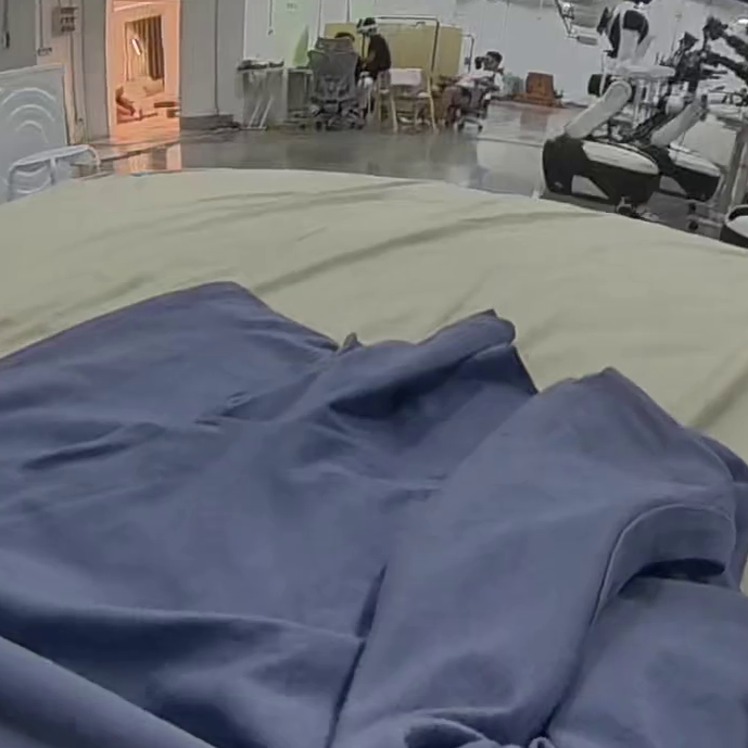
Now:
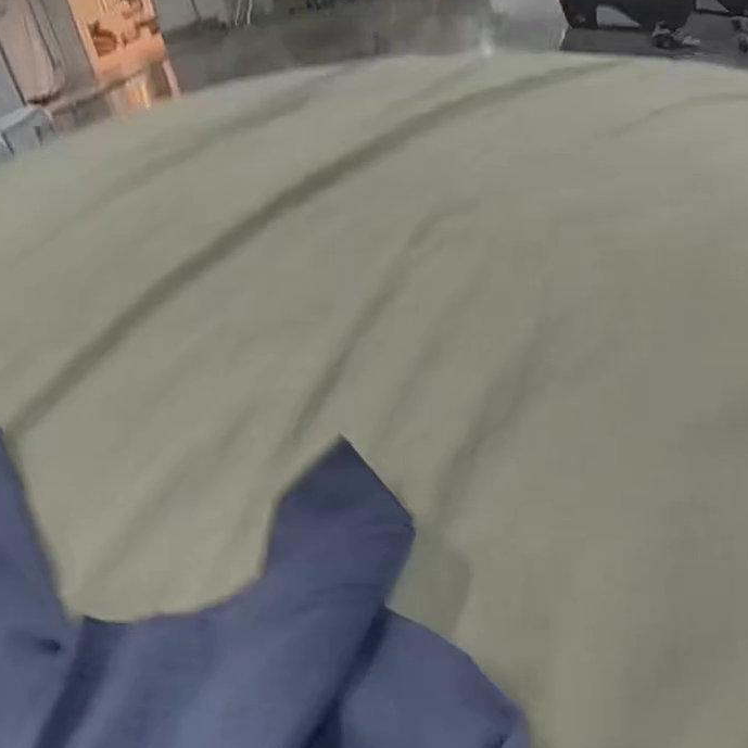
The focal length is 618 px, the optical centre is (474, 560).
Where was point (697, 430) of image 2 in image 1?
[637, 348]
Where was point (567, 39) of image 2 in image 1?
[543, 198]
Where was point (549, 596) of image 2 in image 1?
[578, 374]
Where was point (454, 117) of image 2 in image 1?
[498, 223]
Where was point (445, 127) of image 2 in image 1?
[494, 227]
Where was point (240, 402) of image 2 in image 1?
[416, 306]
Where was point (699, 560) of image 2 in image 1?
[639, 377]
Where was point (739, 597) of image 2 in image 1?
[656, 387]
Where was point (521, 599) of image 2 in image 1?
[567, 373]
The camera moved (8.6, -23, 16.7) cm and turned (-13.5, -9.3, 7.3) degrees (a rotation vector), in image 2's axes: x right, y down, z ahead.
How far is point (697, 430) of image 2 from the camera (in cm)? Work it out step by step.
In image 1: (637, 348)
Lens distortion: too large to triangulate
Depth: about 19.7 cm
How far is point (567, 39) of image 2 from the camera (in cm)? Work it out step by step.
In image 1: (543, 198)
Lens distortion: too large to triangulate
Depth: about 243.7 cm
